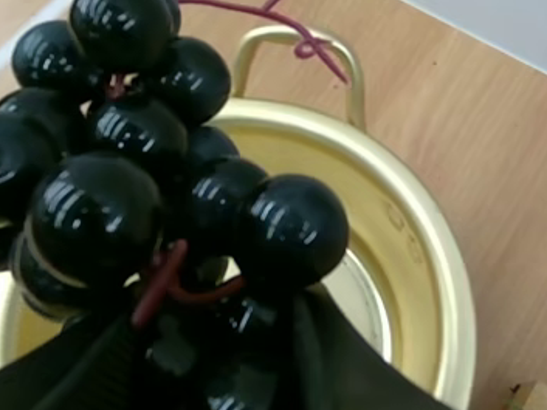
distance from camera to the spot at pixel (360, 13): 13.1 inches
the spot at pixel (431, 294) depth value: 8.0 inches
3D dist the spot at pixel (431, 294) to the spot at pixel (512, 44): 6.8 inches
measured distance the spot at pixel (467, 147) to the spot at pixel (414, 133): 1.1 inches
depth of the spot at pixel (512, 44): 12.1 inches
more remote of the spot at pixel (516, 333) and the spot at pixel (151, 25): the spot at pixel (516, 333)
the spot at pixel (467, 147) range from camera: 11.7 inches
